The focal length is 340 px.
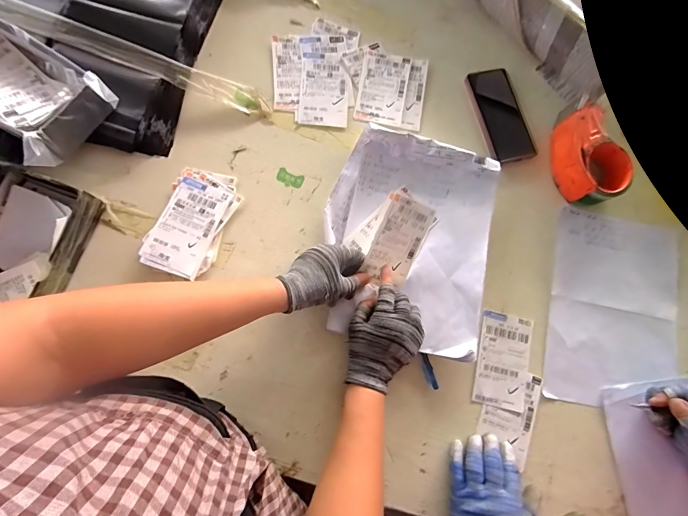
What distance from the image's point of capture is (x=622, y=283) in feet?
1.666

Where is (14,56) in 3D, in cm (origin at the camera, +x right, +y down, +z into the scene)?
(-43.0, -26.3, 44.2)

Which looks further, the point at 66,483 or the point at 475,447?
the point at 475,447

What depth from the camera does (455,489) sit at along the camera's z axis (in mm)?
422

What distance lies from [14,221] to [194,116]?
0.888 ft

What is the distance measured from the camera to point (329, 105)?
0.531 m

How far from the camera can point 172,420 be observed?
27.8cm

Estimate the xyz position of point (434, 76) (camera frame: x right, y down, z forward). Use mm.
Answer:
(148, -296, 553)

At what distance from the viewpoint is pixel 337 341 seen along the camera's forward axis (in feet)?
1.538

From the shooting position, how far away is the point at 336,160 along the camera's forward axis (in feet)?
1.695

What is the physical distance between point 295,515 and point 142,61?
0.635m

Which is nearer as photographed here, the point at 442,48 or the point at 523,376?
the point at 523,376

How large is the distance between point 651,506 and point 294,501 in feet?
1.556

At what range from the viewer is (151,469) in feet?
0.737

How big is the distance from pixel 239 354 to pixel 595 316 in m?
0.513

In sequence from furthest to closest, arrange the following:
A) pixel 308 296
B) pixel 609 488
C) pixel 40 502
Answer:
pixel 609 488 > pixel 308 296 > pixel 40 502

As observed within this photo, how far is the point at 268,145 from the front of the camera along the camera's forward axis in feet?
1.689

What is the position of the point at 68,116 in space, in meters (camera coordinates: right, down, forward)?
(-0.343, -0.176, 0.421)

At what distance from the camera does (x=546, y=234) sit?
1.694 feet

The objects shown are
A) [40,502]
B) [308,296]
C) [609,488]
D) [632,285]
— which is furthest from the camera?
[632,285]

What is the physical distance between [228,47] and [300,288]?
16.49 inches

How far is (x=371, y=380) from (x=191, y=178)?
377 millimetres

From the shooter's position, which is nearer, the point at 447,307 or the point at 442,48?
the point at 447,307
